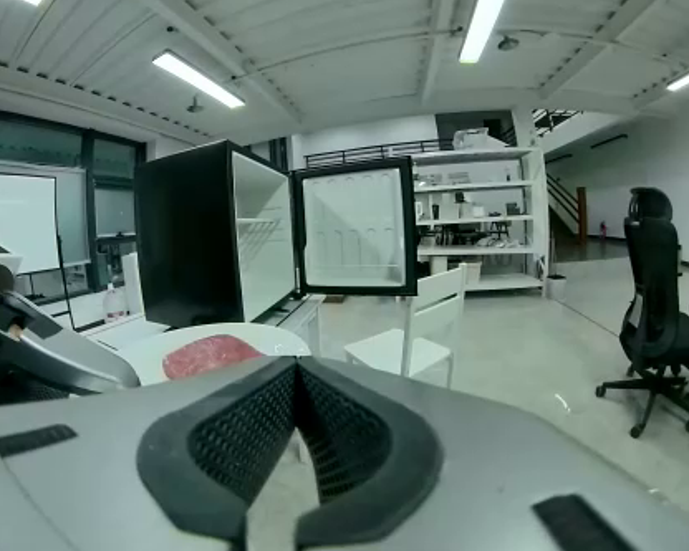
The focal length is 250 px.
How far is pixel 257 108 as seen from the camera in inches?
121.09

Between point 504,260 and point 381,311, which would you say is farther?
point 504,260

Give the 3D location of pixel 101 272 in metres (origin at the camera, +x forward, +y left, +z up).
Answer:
(2.505, 3.313, -0.075)

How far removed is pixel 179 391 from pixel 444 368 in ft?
5.99

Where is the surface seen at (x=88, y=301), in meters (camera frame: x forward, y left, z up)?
(2.235, 3.221, -0.478)

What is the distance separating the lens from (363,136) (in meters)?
3.91

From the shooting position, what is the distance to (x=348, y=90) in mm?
2941

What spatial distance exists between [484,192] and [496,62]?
1697 millimetres

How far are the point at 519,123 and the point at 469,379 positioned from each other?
3.64m

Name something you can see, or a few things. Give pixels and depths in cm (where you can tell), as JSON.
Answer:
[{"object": "fridge", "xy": [206, 234], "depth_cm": 52.2}, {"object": "plate", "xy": [269, 338]}]

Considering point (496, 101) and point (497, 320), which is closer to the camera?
point (497, 320)

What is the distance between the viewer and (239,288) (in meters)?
0.55

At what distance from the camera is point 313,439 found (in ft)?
0.33

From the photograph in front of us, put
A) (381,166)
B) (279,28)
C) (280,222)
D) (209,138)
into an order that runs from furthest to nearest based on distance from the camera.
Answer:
(209,138) > (279,28) > (280,222) > (381,166)

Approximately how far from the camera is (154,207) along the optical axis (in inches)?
20.77

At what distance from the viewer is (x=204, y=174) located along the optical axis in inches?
19.35

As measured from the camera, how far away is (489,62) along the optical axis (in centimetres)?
224.5

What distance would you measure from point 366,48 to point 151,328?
3.06 meters
